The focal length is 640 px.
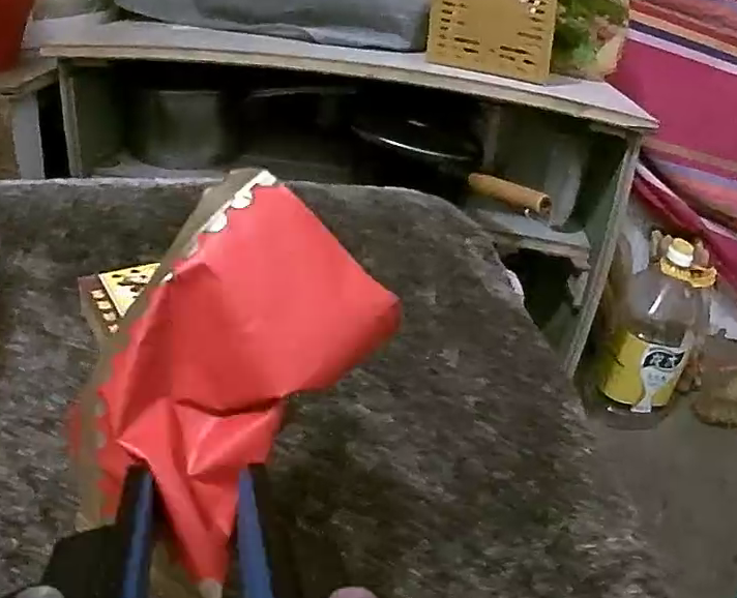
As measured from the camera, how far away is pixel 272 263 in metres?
0.124

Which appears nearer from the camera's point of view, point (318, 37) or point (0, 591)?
point (0, 591)

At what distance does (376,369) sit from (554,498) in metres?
0.103

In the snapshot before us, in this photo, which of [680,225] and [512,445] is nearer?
[512,445]

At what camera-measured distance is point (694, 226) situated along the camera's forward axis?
3.859 ft

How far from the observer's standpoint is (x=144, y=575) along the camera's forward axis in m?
0.080

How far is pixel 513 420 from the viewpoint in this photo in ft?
0.914

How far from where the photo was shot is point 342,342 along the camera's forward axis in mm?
126

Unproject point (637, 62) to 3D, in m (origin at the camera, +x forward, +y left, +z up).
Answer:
(1.051, -0.520, 0.422)

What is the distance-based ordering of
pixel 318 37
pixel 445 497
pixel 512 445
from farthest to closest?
pixel 318 37, pixel 512 445, pixel 445 497

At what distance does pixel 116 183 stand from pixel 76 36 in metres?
0.471

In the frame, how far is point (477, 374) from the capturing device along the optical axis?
304 millimetres

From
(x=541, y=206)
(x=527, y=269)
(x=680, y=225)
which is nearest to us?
(x=541, y=206)

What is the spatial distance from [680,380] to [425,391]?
3.464ft

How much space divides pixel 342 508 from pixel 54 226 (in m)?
0.275

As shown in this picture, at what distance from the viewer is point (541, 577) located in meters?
0.209

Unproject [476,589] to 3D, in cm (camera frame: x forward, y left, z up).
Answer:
(20.3, -4.2, -9.8)

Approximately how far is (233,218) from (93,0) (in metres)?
0.972

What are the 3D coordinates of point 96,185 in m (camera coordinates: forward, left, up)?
(0.425, 0.193, 0.084)

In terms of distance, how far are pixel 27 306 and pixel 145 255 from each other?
0.270ft

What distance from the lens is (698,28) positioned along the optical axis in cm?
100.6

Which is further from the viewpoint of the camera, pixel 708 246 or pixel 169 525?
pixel 708 246

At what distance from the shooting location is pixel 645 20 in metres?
1.009
